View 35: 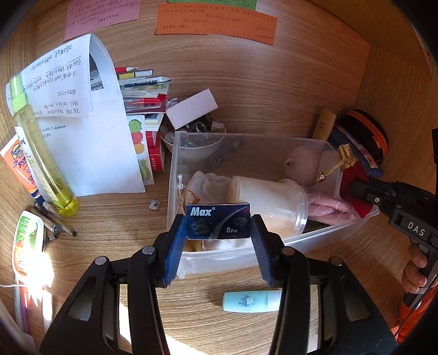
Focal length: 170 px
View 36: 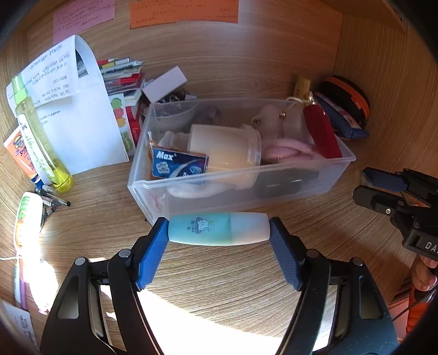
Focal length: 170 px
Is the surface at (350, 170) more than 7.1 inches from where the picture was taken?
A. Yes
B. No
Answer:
A
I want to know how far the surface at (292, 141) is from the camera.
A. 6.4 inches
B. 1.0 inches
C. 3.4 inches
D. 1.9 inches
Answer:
A
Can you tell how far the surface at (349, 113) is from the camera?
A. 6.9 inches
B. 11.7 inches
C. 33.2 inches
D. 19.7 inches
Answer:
B
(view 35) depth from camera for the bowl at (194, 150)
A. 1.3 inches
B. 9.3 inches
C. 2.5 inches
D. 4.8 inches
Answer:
B
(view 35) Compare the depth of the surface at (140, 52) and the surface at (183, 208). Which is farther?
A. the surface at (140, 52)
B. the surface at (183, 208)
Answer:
A
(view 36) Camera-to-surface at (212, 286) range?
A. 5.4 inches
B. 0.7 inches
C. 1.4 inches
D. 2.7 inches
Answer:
A
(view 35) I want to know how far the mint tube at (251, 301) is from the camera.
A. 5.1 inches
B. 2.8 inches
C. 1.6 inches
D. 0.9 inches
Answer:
A
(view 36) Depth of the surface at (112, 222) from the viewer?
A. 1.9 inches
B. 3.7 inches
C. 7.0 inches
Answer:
C
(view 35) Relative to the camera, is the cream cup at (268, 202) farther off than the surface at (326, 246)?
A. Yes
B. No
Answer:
B
